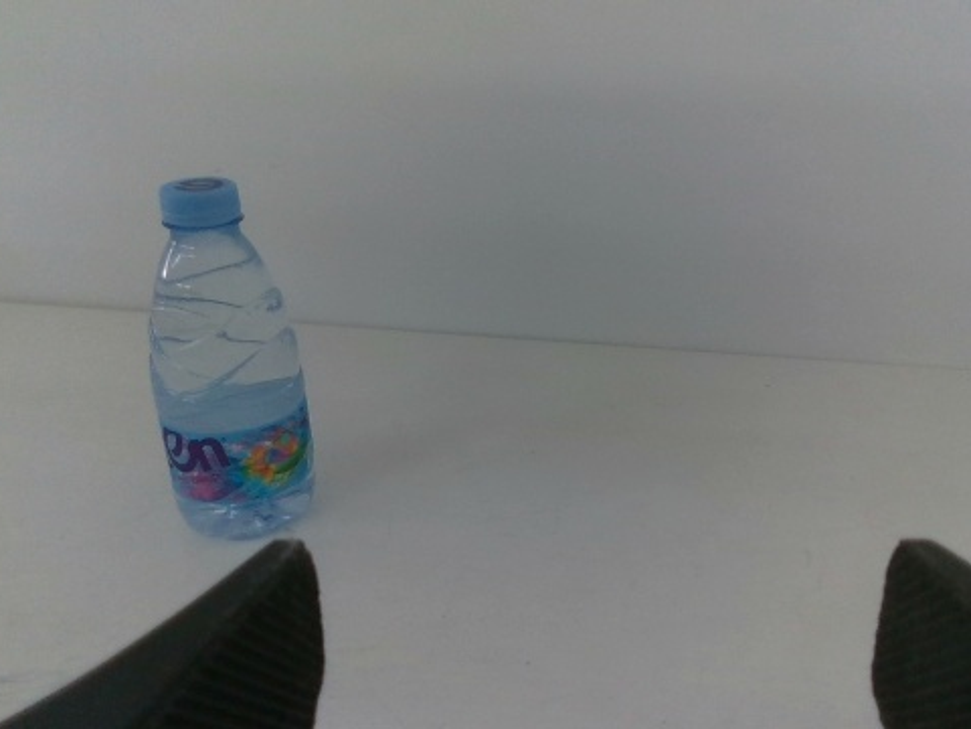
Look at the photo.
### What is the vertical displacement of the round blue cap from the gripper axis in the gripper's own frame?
That's 0.6 cm up, gripper frame.

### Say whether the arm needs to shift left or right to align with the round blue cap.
Left, that's it.

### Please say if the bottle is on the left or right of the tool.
Easy: left.

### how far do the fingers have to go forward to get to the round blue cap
Around 28.0 cm forward.

